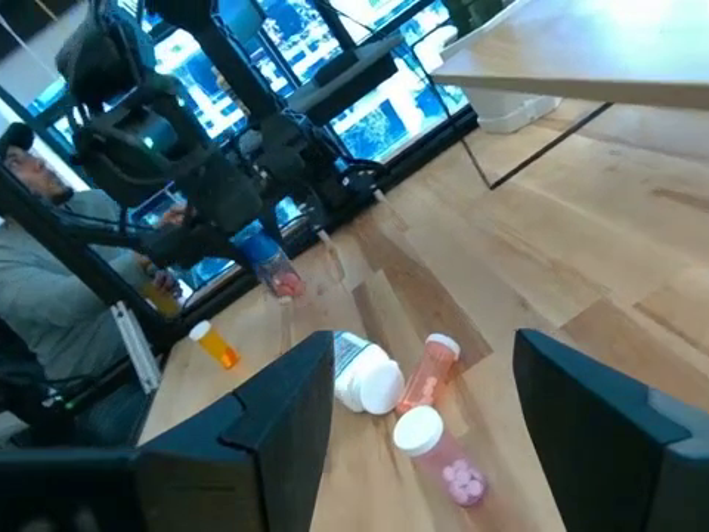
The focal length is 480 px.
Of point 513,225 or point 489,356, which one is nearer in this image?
point 489,356

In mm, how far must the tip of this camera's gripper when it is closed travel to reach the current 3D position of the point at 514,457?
199

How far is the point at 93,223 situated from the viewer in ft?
2.36

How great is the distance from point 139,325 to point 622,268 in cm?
68.7

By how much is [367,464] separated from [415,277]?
21.5 cm

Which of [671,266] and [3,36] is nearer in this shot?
[671,266]

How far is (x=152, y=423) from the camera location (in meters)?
0.61

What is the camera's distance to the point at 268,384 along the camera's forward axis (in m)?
0.08

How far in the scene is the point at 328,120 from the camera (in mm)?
1070

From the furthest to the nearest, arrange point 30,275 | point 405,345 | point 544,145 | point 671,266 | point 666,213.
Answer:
1. point 30,275
2. point 544,145
3. point 405,345
4. point 666,213
5. point 671,266

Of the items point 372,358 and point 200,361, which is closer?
point 372,358

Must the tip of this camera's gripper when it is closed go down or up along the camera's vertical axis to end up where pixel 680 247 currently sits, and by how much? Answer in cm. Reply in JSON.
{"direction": "up", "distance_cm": 3.1}

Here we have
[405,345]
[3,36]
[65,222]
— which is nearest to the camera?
[405,345]

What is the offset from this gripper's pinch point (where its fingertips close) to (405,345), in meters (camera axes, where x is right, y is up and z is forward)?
(0.027, -0.050, 0.308)

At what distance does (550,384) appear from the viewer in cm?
8.5

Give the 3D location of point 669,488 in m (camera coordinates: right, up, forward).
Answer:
(0.039, -0.027, 0.056)

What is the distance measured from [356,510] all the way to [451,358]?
0.12 meters

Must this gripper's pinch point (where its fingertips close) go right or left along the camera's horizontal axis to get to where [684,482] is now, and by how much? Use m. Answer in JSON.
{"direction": "right", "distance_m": 0.021}

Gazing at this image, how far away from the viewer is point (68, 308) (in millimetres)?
1232

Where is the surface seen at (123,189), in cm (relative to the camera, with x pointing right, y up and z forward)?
(-19.5, 6.4, 41.7)

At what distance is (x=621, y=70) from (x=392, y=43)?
0.94 m

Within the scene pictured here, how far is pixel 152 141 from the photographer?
398 millimetres

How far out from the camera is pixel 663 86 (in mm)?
184

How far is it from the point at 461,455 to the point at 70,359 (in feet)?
4.54

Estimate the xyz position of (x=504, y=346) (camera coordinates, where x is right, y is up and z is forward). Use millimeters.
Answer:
(109, -59, 341)

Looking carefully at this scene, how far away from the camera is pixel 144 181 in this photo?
413mm

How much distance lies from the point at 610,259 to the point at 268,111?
504 millimetres
